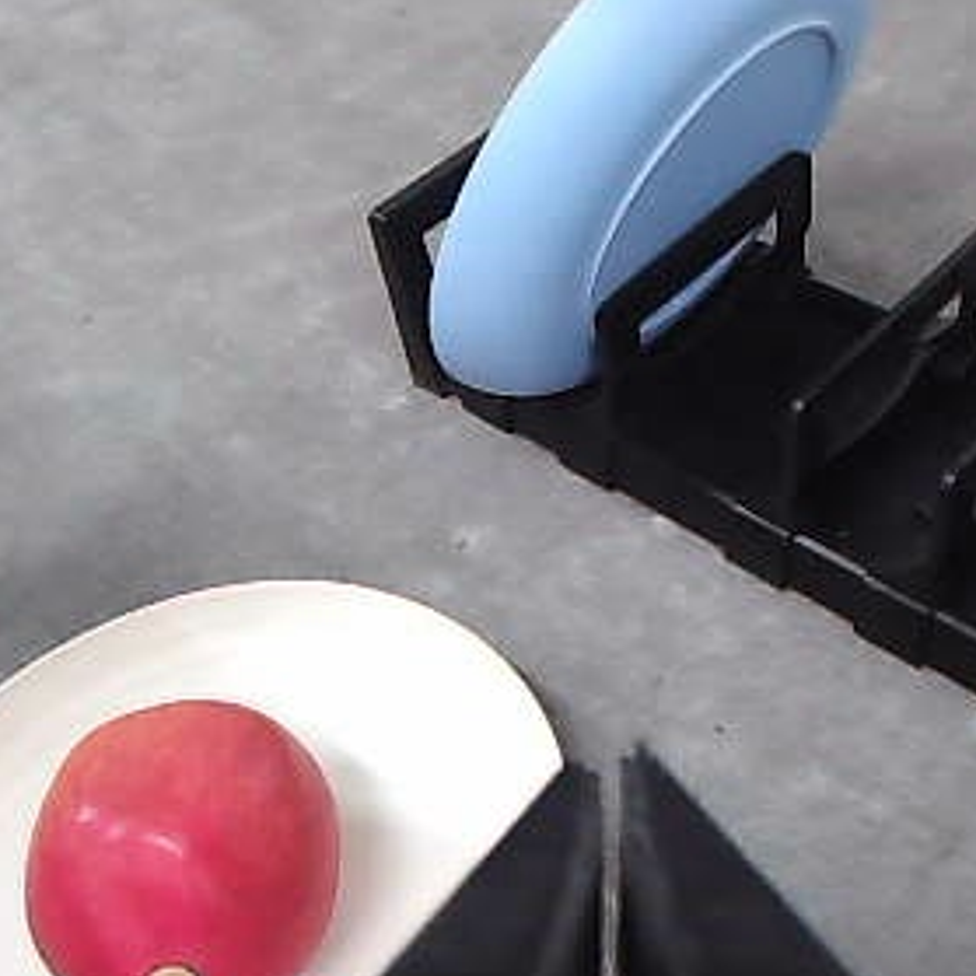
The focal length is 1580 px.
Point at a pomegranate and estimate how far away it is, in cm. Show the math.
Location: (180, 879)
Edges: (29, 860), (337, 860)
Apparent span = 337 - 29 = 308 px
Real span ≈ 7.4 cm
Depth = focal length × real span / apparent span = 1580 × 7.4 / 308 = 38.0 cm
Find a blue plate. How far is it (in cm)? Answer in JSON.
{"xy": [701, 64], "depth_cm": 44.1}
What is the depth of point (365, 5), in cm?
81.6
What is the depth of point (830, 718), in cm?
46.6
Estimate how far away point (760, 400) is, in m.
0.551
